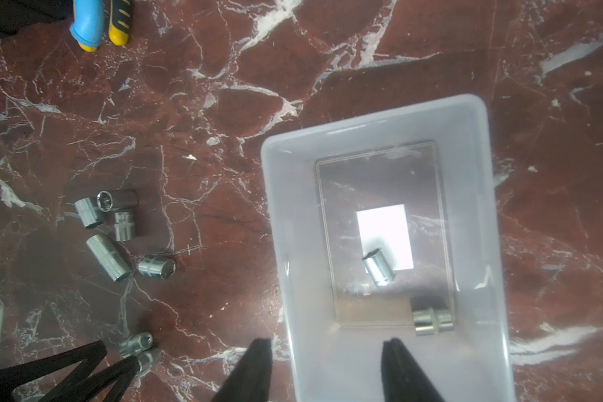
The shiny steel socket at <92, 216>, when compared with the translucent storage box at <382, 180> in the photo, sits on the left.
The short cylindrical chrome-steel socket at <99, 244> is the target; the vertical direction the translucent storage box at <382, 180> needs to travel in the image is down.
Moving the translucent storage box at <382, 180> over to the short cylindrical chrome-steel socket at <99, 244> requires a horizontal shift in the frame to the left.
